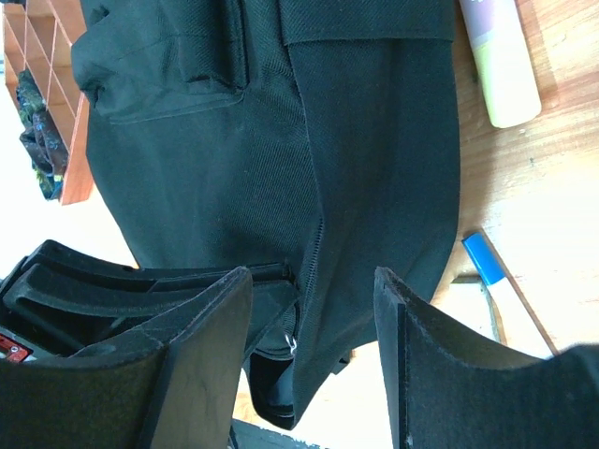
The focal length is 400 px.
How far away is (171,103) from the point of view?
0.855ft

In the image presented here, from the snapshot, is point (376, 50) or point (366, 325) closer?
point (376, 50)

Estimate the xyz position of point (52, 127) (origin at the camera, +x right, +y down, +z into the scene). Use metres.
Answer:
(-0.363, -0.143, 0.618)

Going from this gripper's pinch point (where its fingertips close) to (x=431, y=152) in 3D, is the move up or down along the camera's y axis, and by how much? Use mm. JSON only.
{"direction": "up", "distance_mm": 52}

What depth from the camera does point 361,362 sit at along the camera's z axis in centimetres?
34.3

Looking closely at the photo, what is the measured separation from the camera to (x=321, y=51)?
0.482 ft

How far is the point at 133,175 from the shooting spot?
338 mm

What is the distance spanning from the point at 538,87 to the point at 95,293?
228 millimetres

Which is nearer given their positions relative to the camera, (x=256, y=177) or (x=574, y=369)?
(x=574, y=369)

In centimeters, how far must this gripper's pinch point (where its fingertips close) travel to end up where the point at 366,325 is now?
9.2

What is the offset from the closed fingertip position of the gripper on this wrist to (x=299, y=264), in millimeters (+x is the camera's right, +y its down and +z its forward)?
(-5, -1, 35)

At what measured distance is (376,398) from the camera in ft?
1.123

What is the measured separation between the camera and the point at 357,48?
0.151 metres

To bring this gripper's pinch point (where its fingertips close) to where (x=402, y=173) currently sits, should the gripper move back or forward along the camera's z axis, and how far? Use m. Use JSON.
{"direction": "forward", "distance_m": 0.031}

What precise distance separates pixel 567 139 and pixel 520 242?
0.060m

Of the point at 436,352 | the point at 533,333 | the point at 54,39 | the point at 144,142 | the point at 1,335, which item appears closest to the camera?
the point at 436,352

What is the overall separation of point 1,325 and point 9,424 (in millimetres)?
137

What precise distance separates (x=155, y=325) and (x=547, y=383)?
7.9 centimetres

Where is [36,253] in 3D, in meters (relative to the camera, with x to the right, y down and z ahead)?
(-0.114, 0.013, 0.182)

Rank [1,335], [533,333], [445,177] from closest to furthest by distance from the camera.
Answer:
[1,335] < [445,177] < [533,333]

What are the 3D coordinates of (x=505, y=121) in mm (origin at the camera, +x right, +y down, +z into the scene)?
(101, -51, 189)

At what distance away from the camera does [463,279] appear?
0.802ft

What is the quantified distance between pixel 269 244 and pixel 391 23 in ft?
0.359

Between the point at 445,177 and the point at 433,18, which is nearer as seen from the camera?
the point at 433,18

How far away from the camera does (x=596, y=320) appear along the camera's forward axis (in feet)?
0.650

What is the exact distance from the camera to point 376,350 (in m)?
0.325

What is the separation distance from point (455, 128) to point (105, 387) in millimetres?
176
